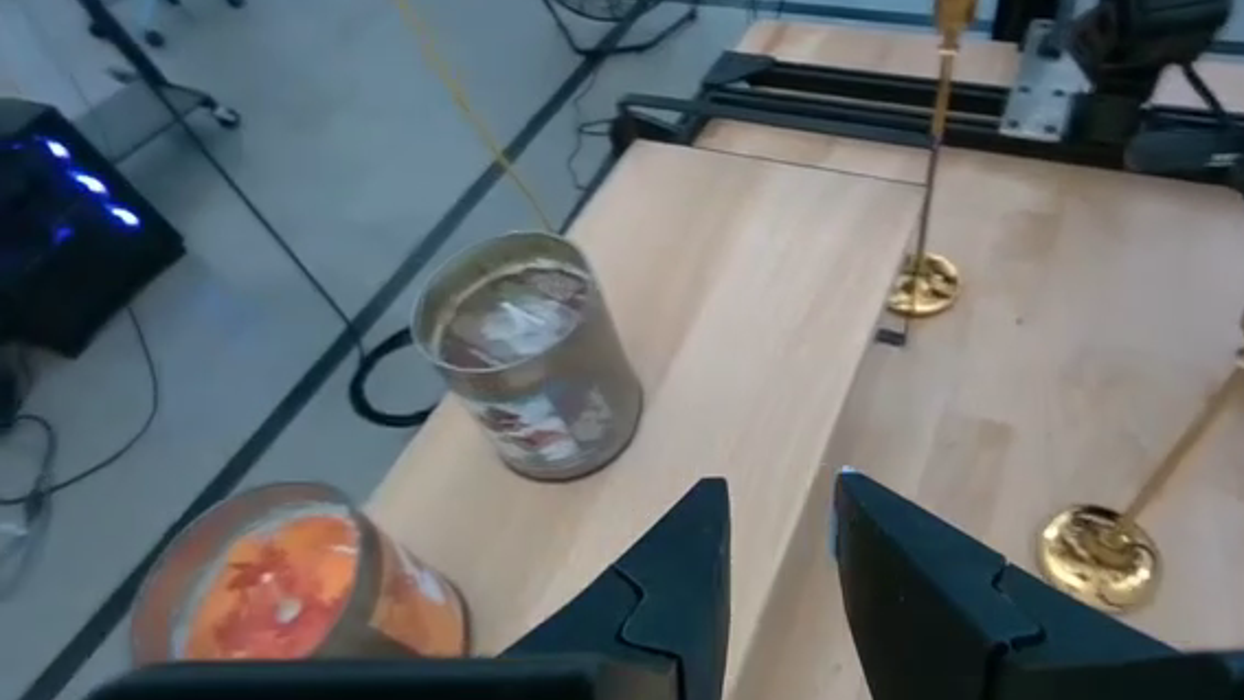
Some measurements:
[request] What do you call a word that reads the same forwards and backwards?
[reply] A palindrome
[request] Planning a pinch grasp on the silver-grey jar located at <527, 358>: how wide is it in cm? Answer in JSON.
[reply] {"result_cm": 6.9}
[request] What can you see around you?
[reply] Two round containers, gold stands, wooden surfaces, a dark box with lights, cables
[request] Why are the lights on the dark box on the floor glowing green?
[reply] The lights on that dark box are actually glowing blue, not green.
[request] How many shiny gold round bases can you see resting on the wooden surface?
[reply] Two
